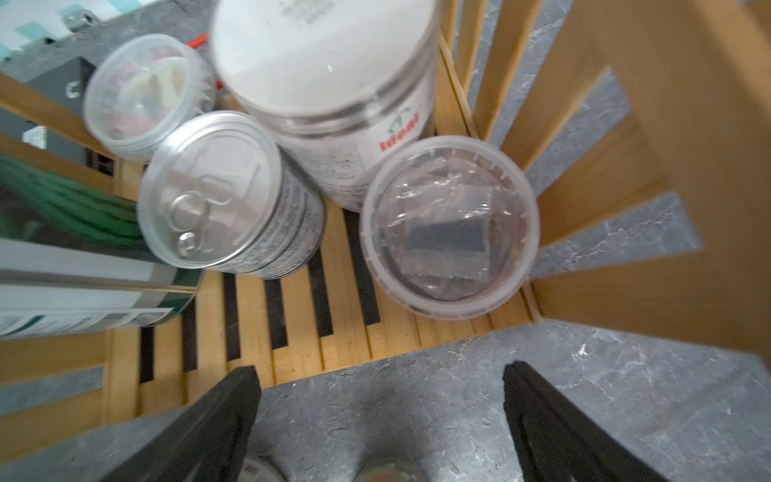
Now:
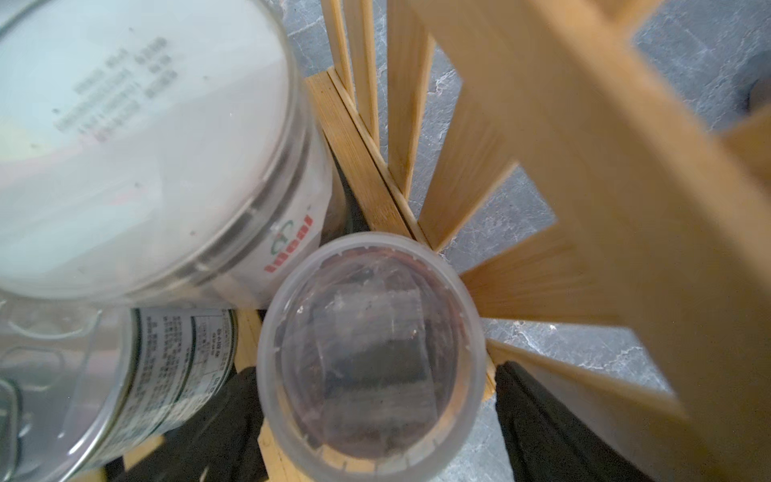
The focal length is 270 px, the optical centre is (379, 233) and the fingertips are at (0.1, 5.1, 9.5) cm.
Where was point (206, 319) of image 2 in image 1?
[311, 200]
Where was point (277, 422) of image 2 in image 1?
[369, 256]
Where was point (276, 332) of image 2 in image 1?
[375, 199]
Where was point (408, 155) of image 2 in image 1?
[498, 94]
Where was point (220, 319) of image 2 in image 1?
[318, 206]
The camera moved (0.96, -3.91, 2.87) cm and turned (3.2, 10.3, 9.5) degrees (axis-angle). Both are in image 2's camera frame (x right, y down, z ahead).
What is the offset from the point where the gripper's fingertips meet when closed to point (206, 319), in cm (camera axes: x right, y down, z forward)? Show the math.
Match in image 1: (311, 200)
Lens distortion: small, but non-square pixels can throw off triangulation
Depth by eye ~ 12.9 cm
Right of the camera ~ -8.3 cm
Down from the camera ~ 3.8 cm
Offset = (right, down, depth) - fingertips = (-8.3, 3.8, 12.9) - (0.1, 5.1, 9.5) = (-8.4, -1.3, 3.4) cm
If I closed now, would that point be between the fingertips? no
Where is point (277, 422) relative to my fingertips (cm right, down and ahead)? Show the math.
Match in image 1: (369, 256)
Lens distortion: small
With the camera's turn undone = (369, 256) rotated by (-3.2, -10.3, -9.5) degrees = (325, 277)
Parallax in y = 277 - 422 = -145 px
Pixels from centre = 277 - 233 = 44 px
Depth = (focal length * move down - pixels from centre * move ahead) / parallax = (270 * (-3.91) - 44 * 2.87) / (-145) = (-1055.7 - 126.28) / (-145) = -1181.98 / (-145) = 8.2 cm
Right of the camera ~ -3.1 cm
Down from the camera ~ 5.4 cm
Offset = (right, down, depth) - fingertips = (-3.1, 5.4, 8.2) - (0.1, 5.1, 9.5) = (-3.2, 0.3, -1.3) cm
If I closed now, would that point be between the fingertips? maybe
